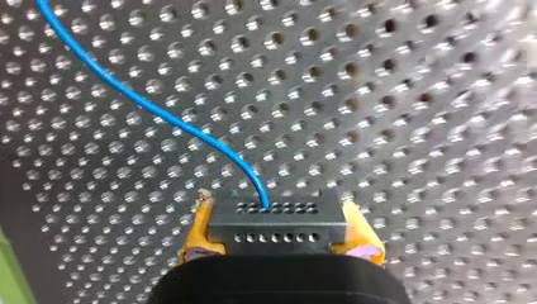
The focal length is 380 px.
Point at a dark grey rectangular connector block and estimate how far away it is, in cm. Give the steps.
Pixel: (293, 228)
Edges: (209, 224), (344, 222)
Apparent size = sqrt((344 - 209)**2 + (224 - 222)**2) = 135 px
Real size ~ 4.0 cm
Distance from the camera = focal length * real size / apparent size = 380 * 4.0 / 135 = 11.3 cm
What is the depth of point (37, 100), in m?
0.264
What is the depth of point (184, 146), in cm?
25.6
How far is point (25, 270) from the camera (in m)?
0.351
